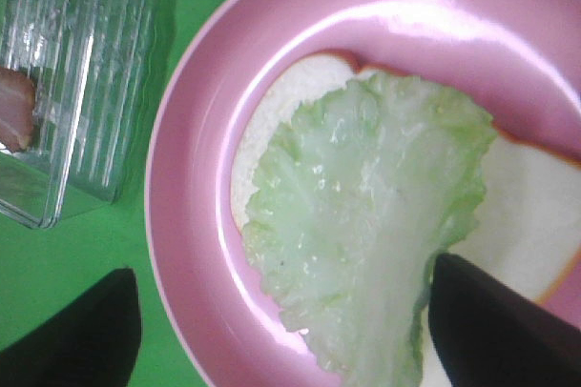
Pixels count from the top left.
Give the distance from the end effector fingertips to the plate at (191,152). 0.127 m
